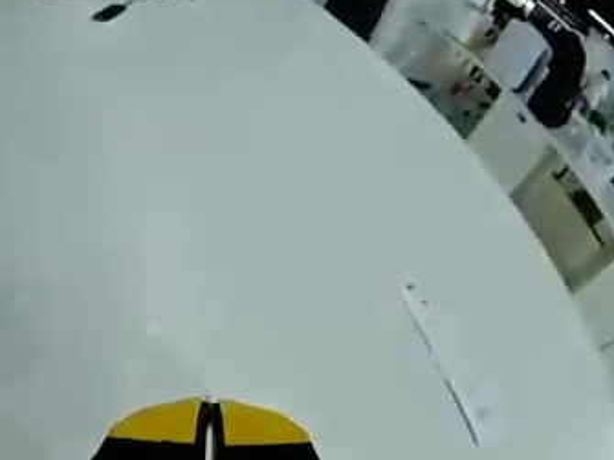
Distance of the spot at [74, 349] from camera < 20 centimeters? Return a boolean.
false
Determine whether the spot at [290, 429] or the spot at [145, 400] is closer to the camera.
spot at [290, 429]
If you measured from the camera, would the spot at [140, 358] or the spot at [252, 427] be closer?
spot at [252, 427]
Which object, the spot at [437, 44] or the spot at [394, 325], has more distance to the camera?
spot at [437, 44]
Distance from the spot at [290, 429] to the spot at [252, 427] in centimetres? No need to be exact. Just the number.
1
